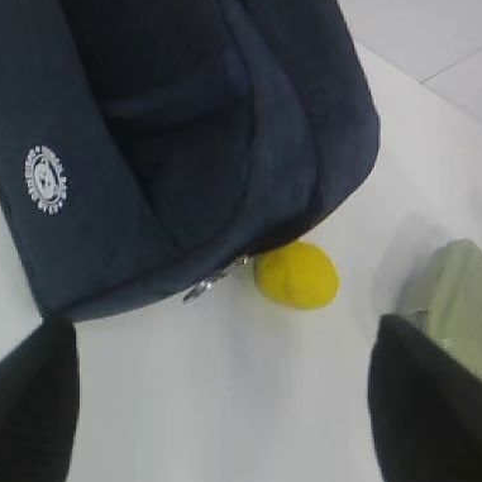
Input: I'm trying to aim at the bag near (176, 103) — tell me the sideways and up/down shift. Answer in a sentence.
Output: Shift 18 mm to the left and 18 mm up.
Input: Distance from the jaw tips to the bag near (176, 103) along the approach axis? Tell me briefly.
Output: 145 mm more.
